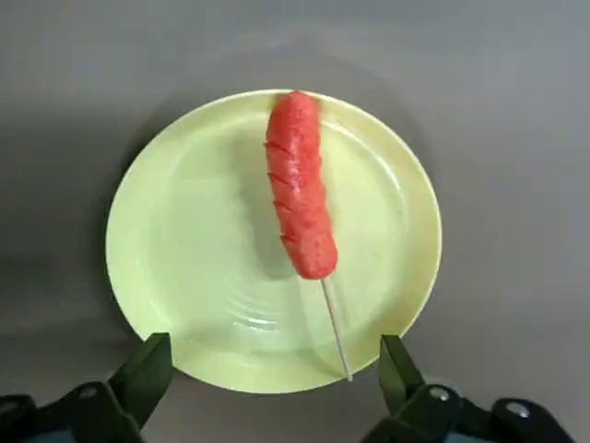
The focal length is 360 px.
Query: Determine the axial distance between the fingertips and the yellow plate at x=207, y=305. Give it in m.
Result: Approx. 0.06 m.
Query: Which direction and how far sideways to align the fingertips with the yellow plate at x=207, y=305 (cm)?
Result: Roughly 5 cm to the left.
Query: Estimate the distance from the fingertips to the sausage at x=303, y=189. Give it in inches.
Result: 3 in.
